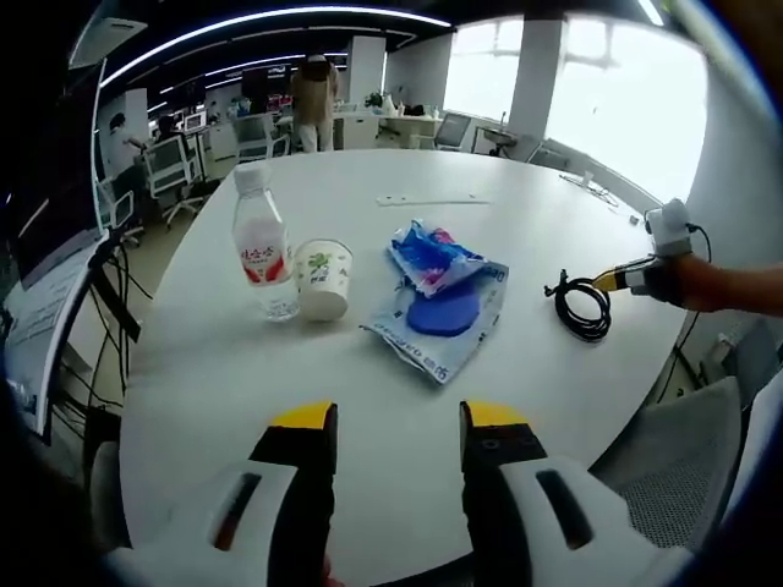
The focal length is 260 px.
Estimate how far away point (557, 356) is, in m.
0.273
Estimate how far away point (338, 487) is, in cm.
15.8
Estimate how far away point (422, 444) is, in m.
0.194
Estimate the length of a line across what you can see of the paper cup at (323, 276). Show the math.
True size: about 9.4 cm
Edge pixels: (323, 240), (323, 321)
Size in pixels = 321 - 240 = 81 px
